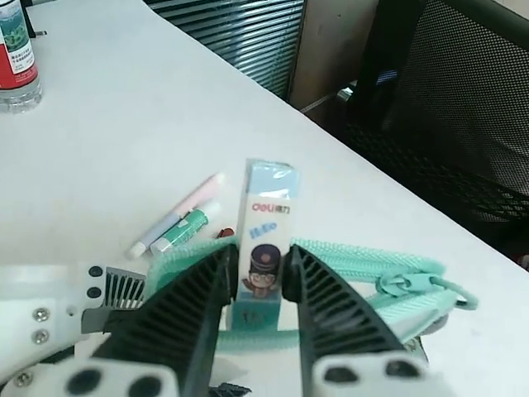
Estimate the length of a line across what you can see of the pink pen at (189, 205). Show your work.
True span: about 13.8 cm
Edges: (127, 256), (225, 176)
Apparent span = sqrt((225 - 127)^2 + (256 - 176)^2) = 127 px
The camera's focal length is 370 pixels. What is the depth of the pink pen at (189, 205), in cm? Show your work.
Depth = focal length * true span / apparent span = 370 * 13.8 / 127 = 40.2 cm
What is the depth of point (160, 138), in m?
0.437
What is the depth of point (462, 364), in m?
0.363
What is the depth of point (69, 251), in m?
0.331
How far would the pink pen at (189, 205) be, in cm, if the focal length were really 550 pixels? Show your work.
Depth = focal length * true span / apparent span = 550 * 13.8 / 127 = 59.8 cm
